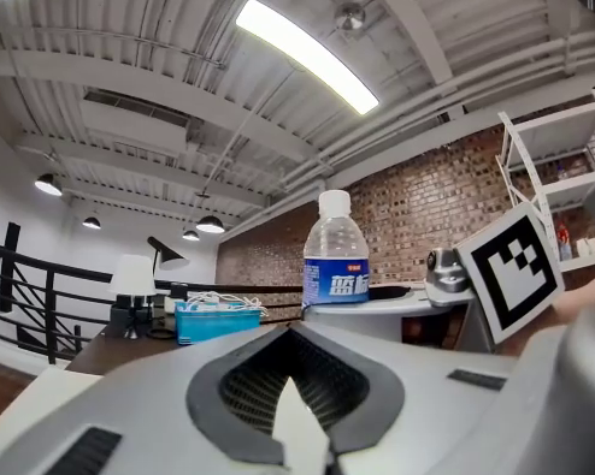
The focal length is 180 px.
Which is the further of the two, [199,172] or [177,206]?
[177,206]

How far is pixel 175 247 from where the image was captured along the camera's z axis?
4.428 meters

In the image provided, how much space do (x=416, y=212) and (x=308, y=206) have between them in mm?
1644

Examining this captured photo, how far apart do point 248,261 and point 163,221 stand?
2.813 meters

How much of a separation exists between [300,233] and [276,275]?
0.914m

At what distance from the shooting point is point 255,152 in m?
2.585

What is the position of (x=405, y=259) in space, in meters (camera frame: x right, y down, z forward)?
(1.118, 0.221, 1.769)

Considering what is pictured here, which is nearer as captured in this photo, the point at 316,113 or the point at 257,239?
the point at 316,113

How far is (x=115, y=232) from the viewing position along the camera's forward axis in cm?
345.1

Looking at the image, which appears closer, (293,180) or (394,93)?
(394,93)

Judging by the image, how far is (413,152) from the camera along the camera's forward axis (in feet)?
5.893

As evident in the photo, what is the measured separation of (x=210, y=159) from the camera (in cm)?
246.7

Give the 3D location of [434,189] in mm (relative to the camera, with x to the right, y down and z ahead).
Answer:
(1398, -483, 1626)

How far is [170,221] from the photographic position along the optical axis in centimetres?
442.0

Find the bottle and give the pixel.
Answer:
(336, 263)

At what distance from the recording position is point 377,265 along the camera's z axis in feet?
6.498

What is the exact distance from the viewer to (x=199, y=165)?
109.26 inches

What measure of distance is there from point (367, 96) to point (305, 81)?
2.460 feet
